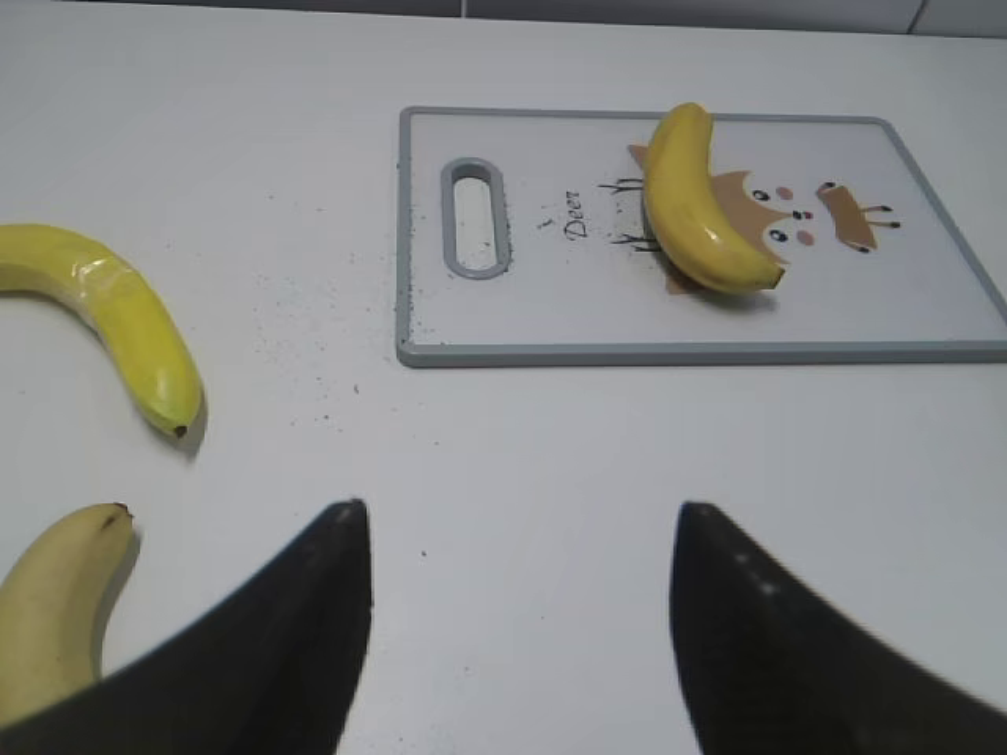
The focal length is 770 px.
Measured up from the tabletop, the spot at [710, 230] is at 4.2 cm.
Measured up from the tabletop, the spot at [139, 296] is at 3.1 cm.
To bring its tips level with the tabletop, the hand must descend 21.4 cm.
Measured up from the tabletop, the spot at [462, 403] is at 0.0 cm.
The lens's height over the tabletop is 32.8 cm.
